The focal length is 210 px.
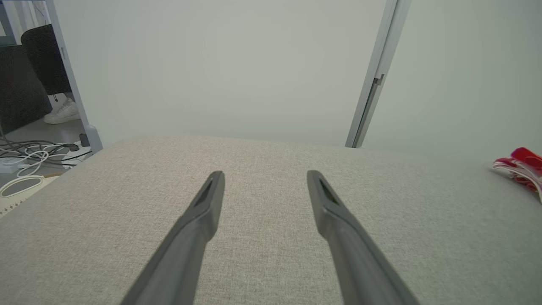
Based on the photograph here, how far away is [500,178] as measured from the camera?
1.339 feet

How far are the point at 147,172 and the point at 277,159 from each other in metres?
0.214

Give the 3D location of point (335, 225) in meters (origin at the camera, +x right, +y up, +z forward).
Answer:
(0.022, -0.022, 0.073)

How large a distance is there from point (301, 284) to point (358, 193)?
0.168m

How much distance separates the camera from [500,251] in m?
0.233

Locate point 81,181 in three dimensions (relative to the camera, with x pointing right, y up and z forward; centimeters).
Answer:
(-28.5, -2.9, 30.0)

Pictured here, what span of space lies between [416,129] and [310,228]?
732mm

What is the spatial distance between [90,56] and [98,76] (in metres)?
0.062

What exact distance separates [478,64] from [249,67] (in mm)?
738

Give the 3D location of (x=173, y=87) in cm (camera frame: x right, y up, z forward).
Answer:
(-33.0, 25.0, 68.9)

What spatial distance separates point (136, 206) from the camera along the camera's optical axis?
255 mm

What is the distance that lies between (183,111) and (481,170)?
0.848 m

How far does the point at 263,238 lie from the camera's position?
22.6cm

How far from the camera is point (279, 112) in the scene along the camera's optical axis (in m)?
0.731

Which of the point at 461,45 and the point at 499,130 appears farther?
the point at 499,130

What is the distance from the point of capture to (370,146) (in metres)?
0.796

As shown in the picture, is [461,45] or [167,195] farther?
[461,45]

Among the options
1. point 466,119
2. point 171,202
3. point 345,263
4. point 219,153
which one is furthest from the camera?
point 466,119

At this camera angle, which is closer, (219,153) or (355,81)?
(219,153)

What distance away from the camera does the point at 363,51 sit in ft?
2.076

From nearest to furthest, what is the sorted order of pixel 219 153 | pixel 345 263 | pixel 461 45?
pixel 345 263 < pixel 219 153 < pixel 461 45

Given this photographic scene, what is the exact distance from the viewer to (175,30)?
604mm

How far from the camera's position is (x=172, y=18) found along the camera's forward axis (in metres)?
0.587
